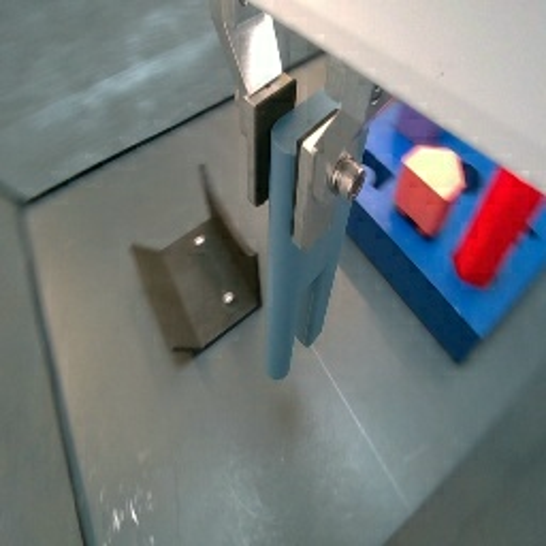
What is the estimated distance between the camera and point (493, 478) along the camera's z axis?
27.2cm

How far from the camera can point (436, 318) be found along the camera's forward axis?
34.4cm

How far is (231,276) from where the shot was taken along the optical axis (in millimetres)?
397

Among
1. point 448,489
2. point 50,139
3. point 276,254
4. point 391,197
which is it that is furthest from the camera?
point 50,139

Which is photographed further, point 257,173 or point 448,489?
point 448,489

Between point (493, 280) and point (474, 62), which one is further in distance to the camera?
point (493, 280)

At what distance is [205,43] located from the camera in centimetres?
53.5

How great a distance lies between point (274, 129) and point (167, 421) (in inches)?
10.77

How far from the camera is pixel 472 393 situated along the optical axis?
331 millimetres

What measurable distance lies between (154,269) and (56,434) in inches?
6.11

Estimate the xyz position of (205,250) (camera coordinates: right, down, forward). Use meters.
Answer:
(-0.075, -0.023, 0.414)

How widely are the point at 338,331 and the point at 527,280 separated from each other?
19.0 cm

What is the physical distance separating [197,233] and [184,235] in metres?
0.016

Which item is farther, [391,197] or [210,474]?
[391,197]

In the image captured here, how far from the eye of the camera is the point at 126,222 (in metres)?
0.451

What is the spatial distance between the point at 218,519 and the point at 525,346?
339mm

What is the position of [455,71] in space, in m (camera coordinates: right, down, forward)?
(0.036, -0.029, 0.064)

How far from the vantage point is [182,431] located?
0.328m

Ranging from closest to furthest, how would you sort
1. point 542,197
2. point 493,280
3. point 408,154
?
1. point 542,197
2. point 493,280
3. point 408,154

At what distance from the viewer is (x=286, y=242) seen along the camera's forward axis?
15.9 centimetres

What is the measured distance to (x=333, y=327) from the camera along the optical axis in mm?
370

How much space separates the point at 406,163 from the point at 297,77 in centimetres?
31.2

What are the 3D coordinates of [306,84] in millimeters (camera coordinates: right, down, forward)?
(67, -246, 570)
